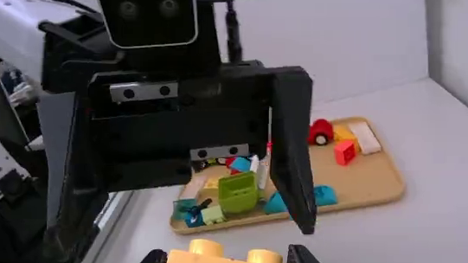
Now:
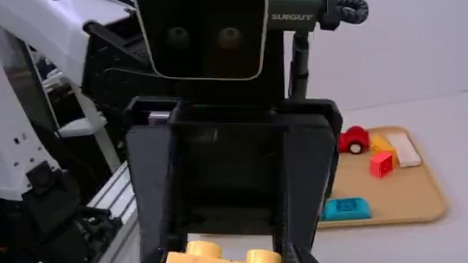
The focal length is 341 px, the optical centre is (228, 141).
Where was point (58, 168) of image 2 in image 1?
[28, 176]
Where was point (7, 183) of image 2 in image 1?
out of view
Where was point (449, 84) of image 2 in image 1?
[404, 74]
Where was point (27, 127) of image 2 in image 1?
out of view
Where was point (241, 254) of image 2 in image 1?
hidden
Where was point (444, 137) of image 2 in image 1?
[401, 123]
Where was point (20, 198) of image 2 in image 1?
out of view
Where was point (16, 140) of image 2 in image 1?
out of view
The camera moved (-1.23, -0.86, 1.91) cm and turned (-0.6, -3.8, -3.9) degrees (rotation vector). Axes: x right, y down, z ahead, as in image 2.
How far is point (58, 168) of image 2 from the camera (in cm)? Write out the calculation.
Match in image 1: (28, 176)
Lens distortion: small
With the camera's turn undone = (28, 176) rotated by (0.6, 3.8, 3.9) degrees = (56, 159)
Shift in y = 159 − 168 = -9 px, too small to triangulate
Estimated depth ≈ 44.4 cm
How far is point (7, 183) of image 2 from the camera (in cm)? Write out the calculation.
Match in image 1: out of view, so can't triangulate
Estimated depth ≈ 39.1 cm
